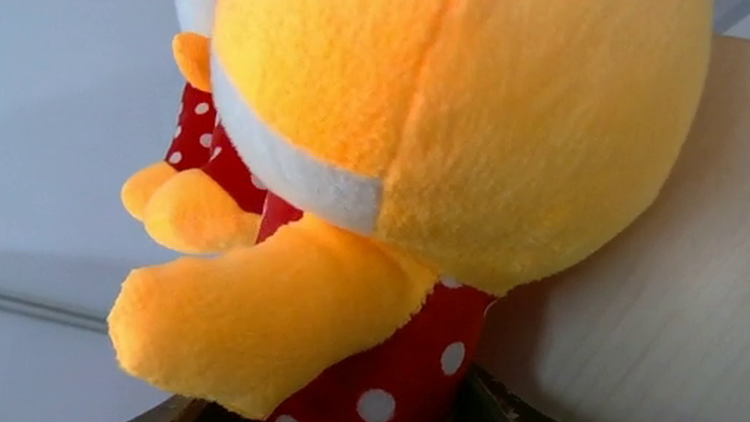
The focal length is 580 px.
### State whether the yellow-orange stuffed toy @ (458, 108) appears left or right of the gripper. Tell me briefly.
From what I can see, right.

